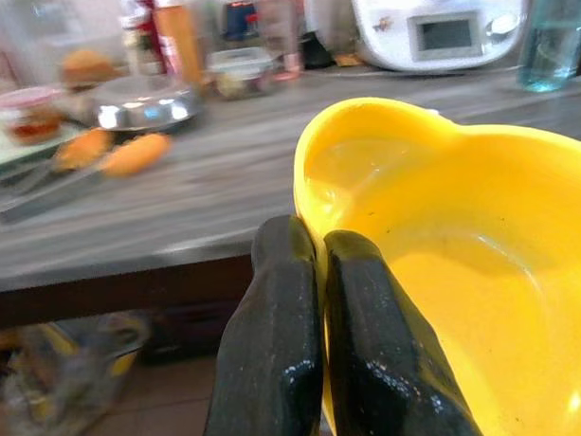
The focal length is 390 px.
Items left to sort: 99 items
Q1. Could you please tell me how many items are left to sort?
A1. There are 99 items left to sort.

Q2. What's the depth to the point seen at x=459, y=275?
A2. Approx. 14.3 centimeters

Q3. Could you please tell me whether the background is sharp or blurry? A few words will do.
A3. Blurry, with soft details

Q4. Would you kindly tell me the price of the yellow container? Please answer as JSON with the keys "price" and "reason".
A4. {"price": null, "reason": "The price can't be determined from the photo."}

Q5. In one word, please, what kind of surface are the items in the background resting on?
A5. Countertop

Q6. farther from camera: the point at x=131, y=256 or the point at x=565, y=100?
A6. The point at x=565, y=100

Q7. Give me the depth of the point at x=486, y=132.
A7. Approx. 13.5 centimeters

